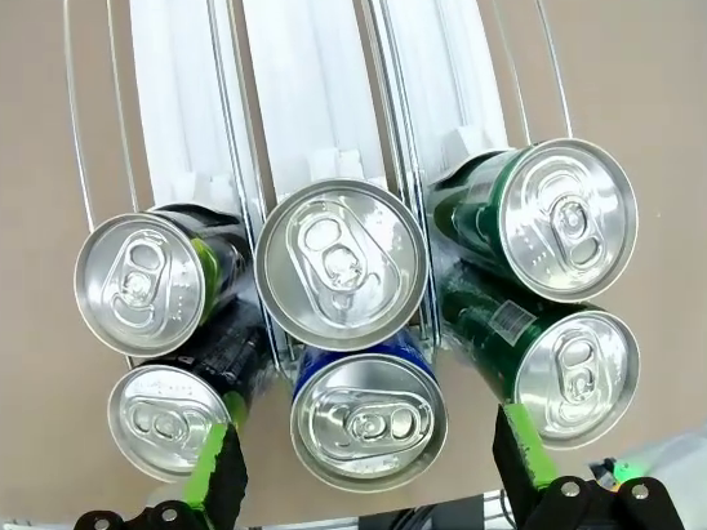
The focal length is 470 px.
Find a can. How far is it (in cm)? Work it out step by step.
Position in the image: (341, 270)
Opposite edges: (254, 265), (426, 265)
Size in the image = 426 - 254 = 172 px
Real size: about 5.0 cm
Distance from the camera = focal length * real size / size in the image = 470 * 5.0 / 172 = 13.7 cm
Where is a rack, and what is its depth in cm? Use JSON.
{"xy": [238, 136], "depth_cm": 25.6}
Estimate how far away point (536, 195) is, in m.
0.13
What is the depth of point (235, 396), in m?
0.18
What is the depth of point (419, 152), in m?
0.26
